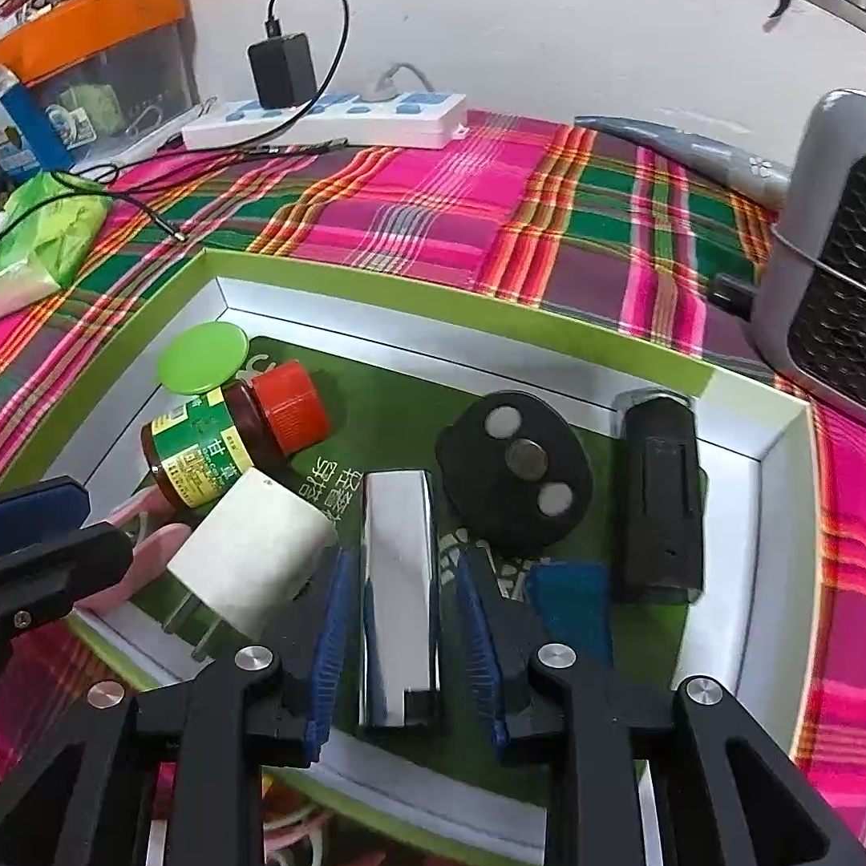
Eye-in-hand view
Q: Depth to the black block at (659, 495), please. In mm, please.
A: 121
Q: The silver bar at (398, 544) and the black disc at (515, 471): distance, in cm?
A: 3.7
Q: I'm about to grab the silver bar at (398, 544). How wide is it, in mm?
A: 19
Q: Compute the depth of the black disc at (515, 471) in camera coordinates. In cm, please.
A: 13.0
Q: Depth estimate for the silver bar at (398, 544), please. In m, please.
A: 0.132
